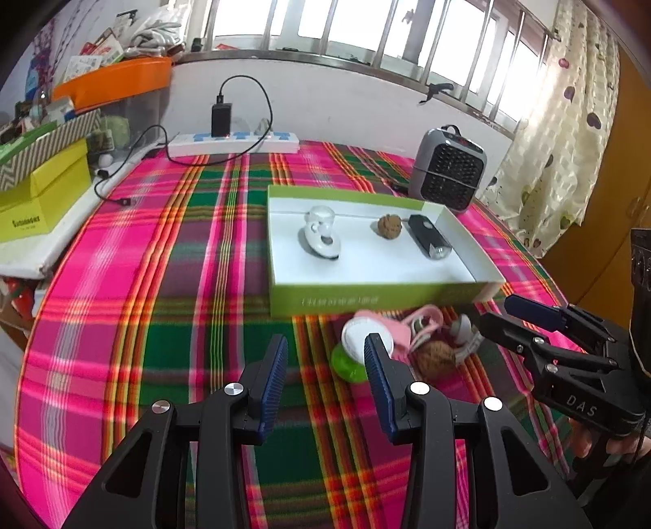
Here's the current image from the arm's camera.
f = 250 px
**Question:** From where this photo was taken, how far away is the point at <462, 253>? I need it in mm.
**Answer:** 284 mm

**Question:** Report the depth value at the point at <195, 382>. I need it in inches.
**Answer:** 5.3 in

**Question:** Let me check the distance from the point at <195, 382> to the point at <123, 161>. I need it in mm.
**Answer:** 478 mm

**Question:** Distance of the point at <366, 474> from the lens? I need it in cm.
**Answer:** 11.4 cm

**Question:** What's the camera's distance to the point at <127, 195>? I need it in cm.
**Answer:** 25.6 cm

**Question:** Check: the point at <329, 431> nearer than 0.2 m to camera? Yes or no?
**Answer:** Yes

